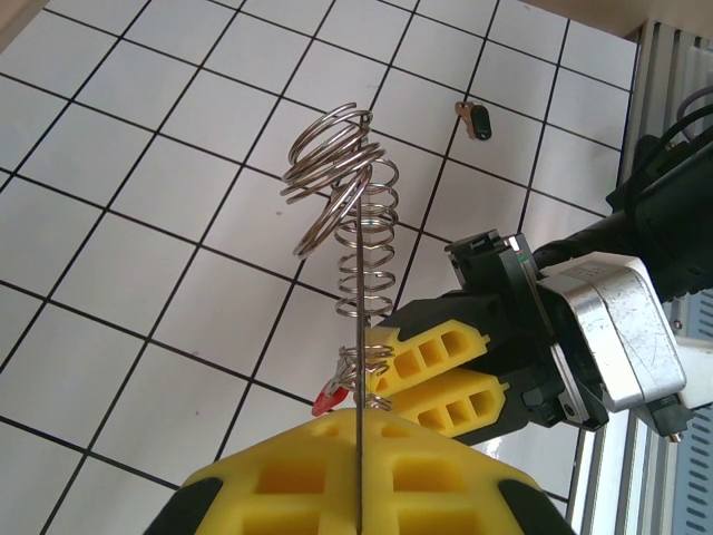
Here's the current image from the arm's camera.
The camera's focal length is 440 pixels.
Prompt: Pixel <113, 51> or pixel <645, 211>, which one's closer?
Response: Pixel <645, 211>.

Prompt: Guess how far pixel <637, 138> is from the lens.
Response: Approximately 53.8 cm.

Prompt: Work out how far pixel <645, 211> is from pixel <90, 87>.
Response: Approximately 53.5 cm.

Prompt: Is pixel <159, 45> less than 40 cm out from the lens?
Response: No.

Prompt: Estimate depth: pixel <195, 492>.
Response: Approximately 6.2 cm.

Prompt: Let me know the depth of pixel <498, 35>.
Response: Approximately 57.5 cm.

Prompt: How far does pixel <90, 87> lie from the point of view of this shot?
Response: Approximately 47.8 cm.

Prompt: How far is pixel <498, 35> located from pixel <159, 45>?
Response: Approximately 42.4 cm.

